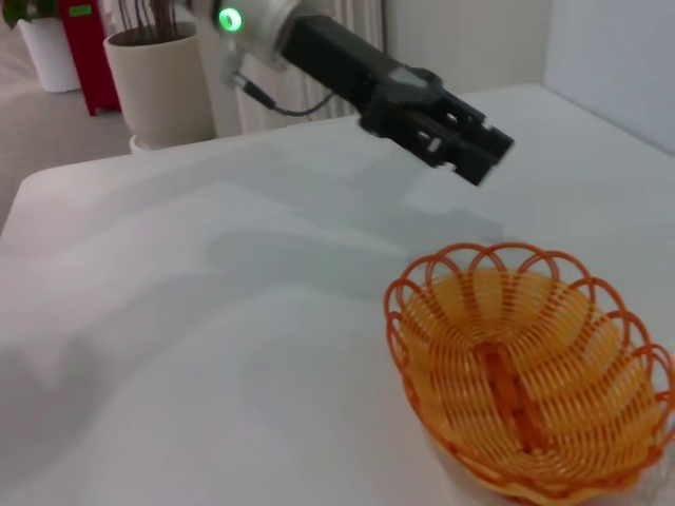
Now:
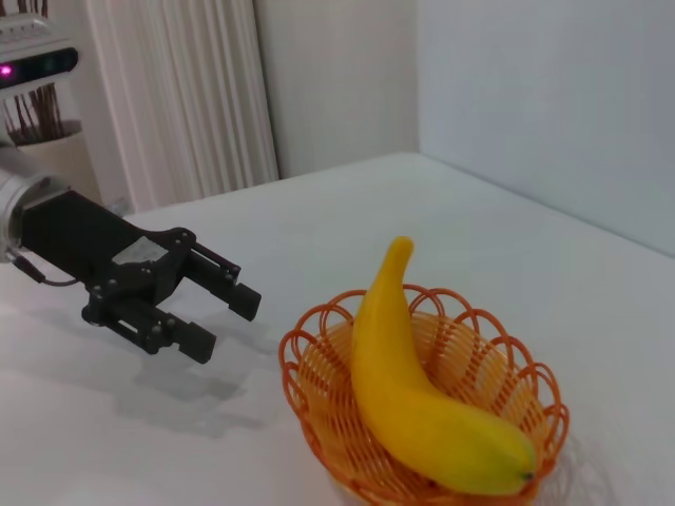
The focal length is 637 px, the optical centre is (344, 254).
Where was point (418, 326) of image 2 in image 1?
[528, 286]
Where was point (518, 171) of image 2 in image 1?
[655, 118]
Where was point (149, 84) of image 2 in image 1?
out of view
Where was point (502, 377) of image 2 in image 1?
[614, 353]
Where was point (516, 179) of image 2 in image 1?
[651, 127]
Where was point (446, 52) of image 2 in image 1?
out of view
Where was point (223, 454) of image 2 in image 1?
[324, 388]
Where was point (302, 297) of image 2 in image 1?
[408, 238]
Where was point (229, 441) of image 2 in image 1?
[330, 376]
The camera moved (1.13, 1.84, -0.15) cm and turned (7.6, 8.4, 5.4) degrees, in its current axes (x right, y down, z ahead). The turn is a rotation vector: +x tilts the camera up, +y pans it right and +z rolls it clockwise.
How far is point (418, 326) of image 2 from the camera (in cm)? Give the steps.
Match in image 1: (528, 286)
Lens distortion: small
Without the rotation = (528, 286) rotated by (-7.6, -8.4, -5.4) degrees = (438, 357)
Disparity in y = 357 - 326 = 31 px
Pixels from centre = 357 - 254 = 103 px
Depth = (focal length * move down - pixels from centre * move ahead) / disparity = (637 * 1.84 - 103 * (-0.15)) / 31 = (1172.08 - (-15.45)) / 31 = 1187.53 / 31 = 38.3 cm
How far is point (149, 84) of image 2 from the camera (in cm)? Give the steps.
Match in image 1: out of view, so can't triangulate
Depth: about 176.2 cm
